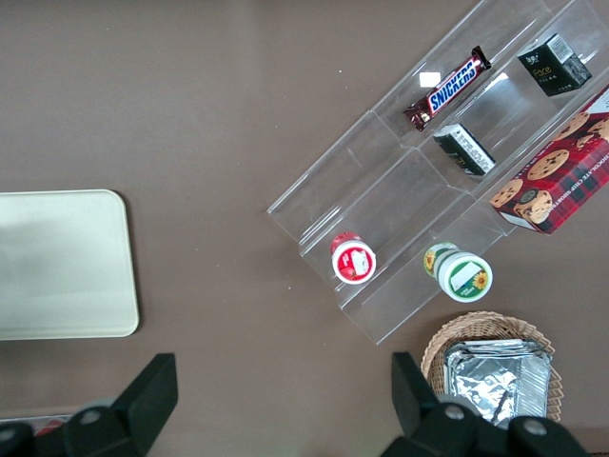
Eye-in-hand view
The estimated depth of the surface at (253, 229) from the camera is 62.4 cm.
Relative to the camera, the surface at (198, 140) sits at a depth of 60.0 cm.
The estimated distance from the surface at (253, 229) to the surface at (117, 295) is 26.2 cm.
